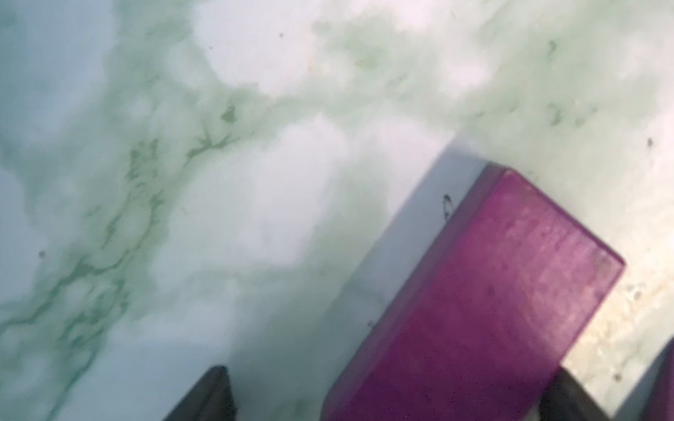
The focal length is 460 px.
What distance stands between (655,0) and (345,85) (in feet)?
0.23

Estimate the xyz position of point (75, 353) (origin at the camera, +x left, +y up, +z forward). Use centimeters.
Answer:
(5.5, -2.7, 11.0)

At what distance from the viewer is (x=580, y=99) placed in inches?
3.69

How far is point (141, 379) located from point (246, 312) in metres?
0.03

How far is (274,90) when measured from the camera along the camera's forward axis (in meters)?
0.10

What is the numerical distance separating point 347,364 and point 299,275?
0.02 metres

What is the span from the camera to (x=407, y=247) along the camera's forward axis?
0.10 m

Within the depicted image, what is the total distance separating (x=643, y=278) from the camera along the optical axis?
99 millimetres

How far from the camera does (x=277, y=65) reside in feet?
0.32

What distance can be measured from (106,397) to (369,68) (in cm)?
8.7

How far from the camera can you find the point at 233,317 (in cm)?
10.7

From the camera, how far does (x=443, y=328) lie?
0.09 m

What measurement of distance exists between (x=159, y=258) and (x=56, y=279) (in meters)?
0.02

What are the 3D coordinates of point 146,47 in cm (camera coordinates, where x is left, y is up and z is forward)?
(4.0, 3.3, 9.9)

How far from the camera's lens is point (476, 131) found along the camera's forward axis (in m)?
0.10

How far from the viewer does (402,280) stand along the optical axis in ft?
0.34

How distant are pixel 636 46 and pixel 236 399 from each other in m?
0.11

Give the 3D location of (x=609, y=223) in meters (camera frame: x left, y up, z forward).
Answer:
(-0.059, -0.002, 0.098)
